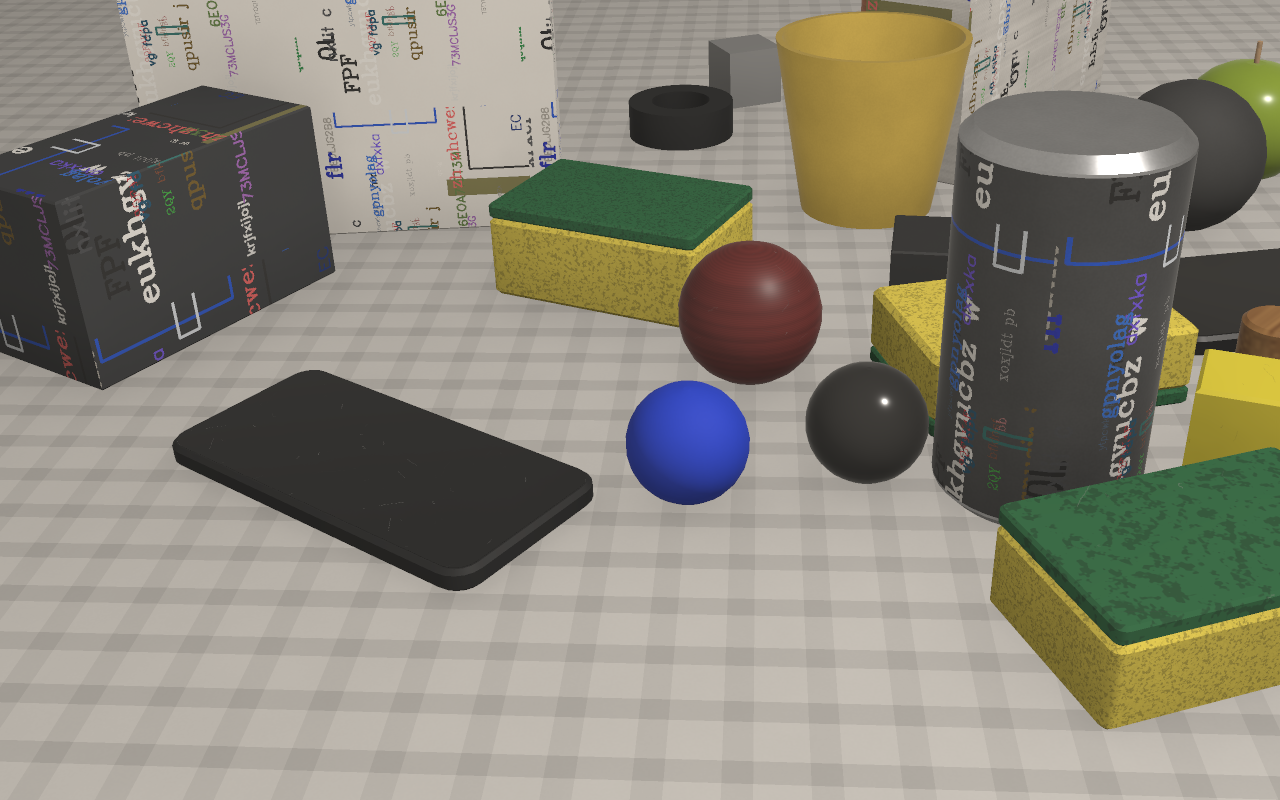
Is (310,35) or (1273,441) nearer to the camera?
(1273,441)

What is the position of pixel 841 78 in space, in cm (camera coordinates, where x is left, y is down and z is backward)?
(-8.7, -13.9, -60.7)

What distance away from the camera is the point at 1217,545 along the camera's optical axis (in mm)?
367

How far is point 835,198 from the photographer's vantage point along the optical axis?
64.5cm

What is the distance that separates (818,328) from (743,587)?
12.8 centimetres

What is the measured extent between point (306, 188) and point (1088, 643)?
0.386m

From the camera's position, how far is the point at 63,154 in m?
0.544

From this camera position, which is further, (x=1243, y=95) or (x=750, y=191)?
(x=1243, y=95)

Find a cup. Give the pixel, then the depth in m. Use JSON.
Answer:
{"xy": [870, 111], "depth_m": 0.612}

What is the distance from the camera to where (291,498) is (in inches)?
17.73

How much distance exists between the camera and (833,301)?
0.583 m

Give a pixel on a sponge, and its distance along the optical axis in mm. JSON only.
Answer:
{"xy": [612, 236], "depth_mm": 559}

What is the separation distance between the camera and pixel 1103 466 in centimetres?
41.9

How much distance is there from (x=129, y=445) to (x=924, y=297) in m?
0.292

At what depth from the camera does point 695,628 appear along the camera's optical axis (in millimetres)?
398

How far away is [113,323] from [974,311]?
1.056ft

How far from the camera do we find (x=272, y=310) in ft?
1.949

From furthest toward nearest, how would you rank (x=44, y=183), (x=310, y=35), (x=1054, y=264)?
1. (x=310, y=35)
2. (x=44, y=183)
3. (x=1054, y=264)

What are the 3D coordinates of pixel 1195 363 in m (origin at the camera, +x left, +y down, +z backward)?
(-0.208, -0.014, -0.525)
